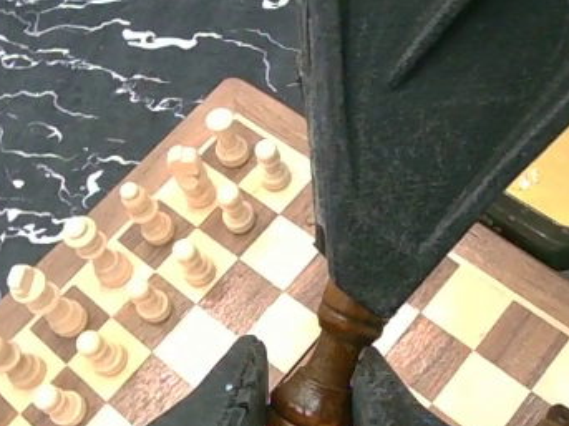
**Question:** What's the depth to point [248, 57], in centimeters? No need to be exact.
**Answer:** I'd estimate 45 cm.

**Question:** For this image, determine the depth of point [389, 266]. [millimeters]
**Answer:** The depth is 109 mm.

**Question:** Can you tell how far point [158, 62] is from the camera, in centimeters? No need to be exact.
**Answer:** Point [158, 62] sits about 46 cm away.

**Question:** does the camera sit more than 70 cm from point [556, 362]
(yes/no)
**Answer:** No.

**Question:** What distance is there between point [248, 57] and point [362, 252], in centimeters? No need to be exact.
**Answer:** Roughly 36 cm in a straight line.

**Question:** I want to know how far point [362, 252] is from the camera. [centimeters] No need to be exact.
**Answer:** It's 11 cm away.

